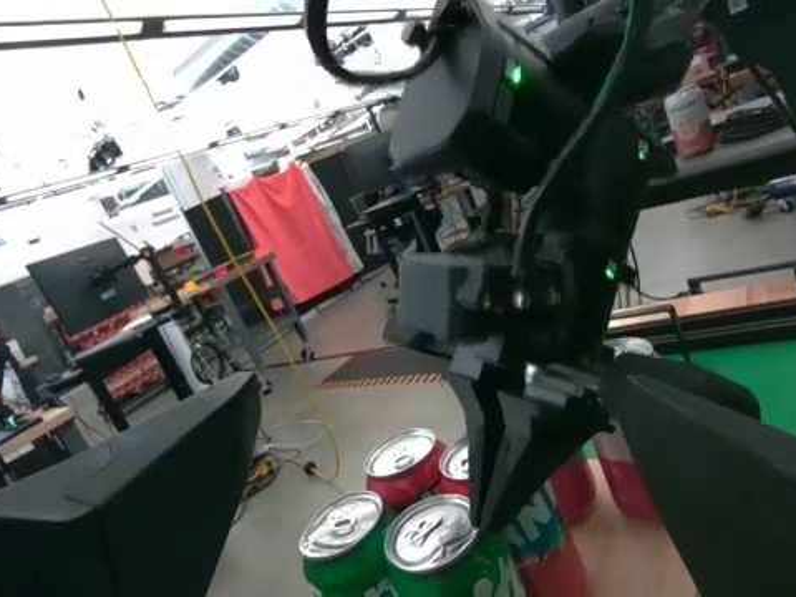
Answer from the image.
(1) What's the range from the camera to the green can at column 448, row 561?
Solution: 25 cm
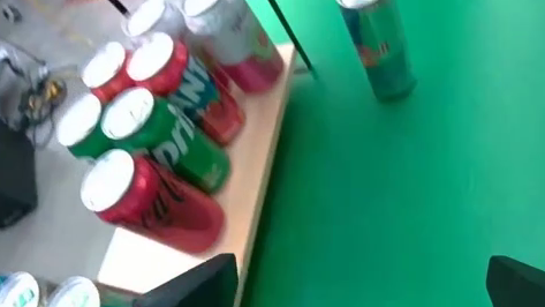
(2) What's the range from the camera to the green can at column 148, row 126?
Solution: 32 cm
